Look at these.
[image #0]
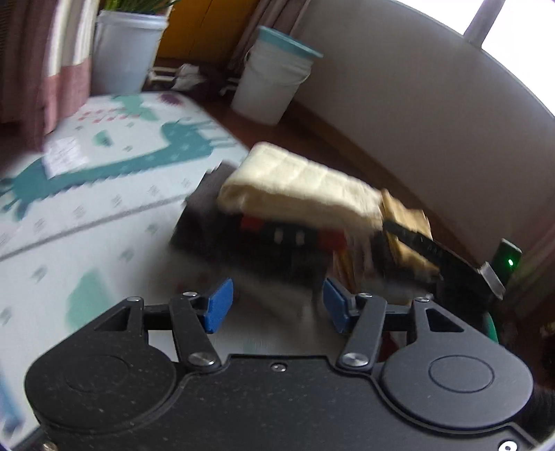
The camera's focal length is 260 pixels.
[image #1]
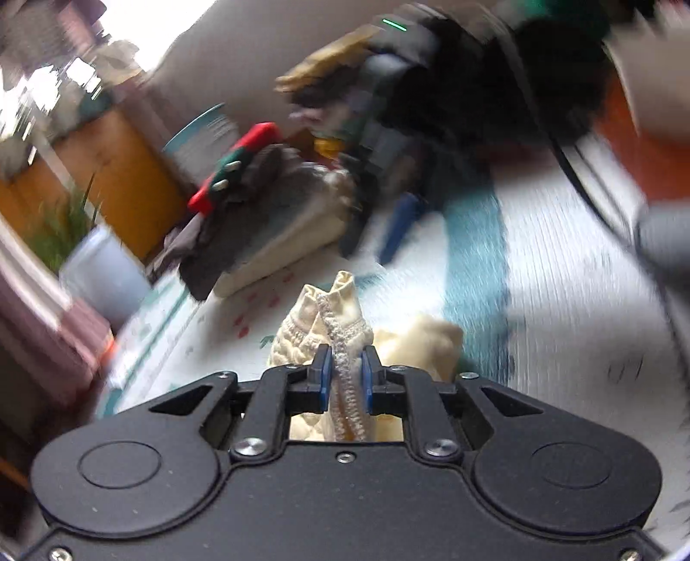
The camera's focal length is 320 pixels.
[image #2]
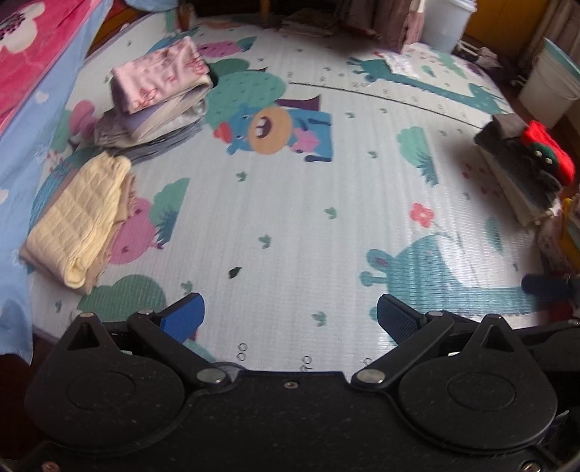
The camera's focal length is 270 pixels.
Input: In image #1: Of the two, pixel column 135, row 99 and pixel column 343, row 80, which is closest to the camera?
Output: It looks like pixel column 343, row 80 is nearer.
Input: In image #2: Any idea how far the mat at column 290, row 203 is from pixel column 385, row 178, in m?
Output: approx 0.222 meters
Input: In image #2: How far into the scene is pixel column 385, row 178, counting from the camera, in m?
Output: Somewhere near 0.554 meters.
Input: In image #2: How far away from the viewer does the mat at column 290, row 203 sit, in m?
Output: I'd estimate 0.505 meters.
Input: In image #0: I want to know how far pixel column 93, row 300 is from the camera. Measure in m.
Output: 0.336 meters from the camera.
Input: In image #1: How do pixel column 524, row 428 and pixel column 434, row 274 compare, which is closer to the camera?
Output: Should be pixel column 524, row 428.
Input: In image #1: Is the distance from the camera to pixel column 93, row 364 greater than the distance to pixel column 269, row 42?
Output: Nope
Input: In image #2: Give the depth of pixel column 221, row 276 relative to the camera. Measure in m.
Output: Its depth is about 0.433 meters.
